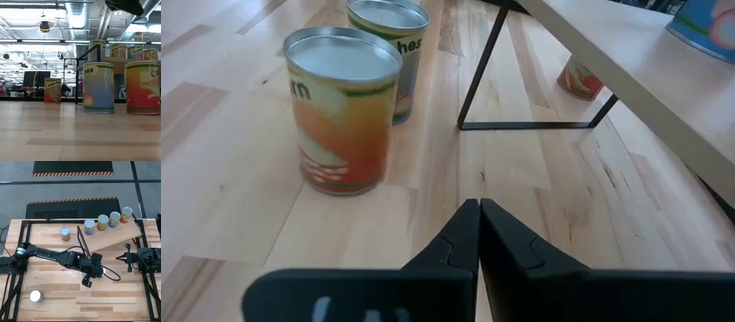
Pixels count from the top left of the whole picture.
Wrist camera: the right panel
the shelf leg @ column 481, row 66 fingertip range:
0.185m
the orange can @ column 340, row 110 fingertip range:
0.106m
